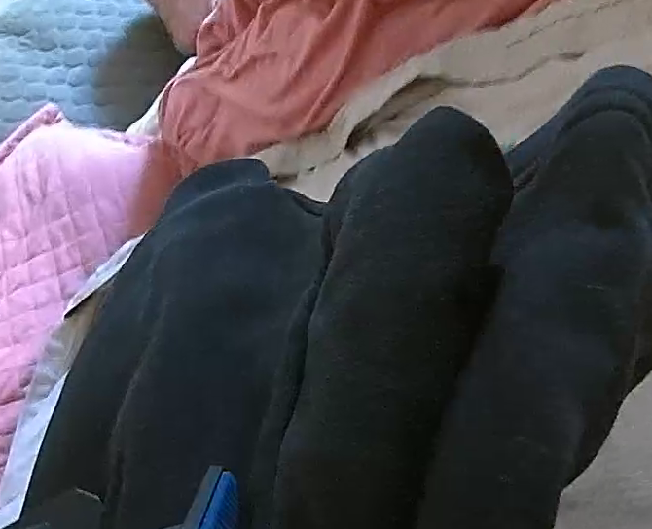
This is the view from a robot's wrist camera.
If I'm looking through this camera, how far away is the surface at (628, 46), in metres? Close to 0.358 m.
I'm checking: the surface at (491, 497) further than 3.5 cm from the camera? Yes.
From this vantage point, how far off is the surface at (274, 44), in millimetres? Close to 627 mm.
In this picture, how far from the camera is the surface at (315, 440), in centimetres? Its depth is about 9.8 cm.
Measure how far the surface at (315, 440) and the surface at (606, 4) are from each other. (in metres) About 0.425 m apart.
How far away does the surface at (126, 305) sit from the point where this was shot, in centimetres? About 19.0 cm from the camera.
